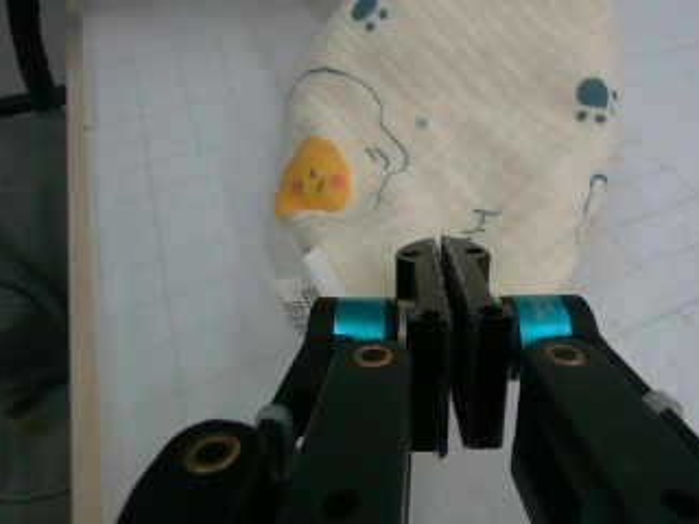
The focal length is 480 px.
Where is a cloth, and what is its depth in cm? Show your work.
Pixel: (451, 123)
Opposite edges: (282, 147), (614, 147)
Span in the image = 614 - 282 = 332 px
Real span ≈ 11.8 cm
Distance from the camera = focal length × real span / span in the image = 480 × 11.8 / 332 = 17.1 cm
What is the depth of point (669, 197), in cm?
19.8
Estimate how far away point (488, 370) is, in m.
0.079
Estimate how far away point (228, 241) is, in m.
0.191
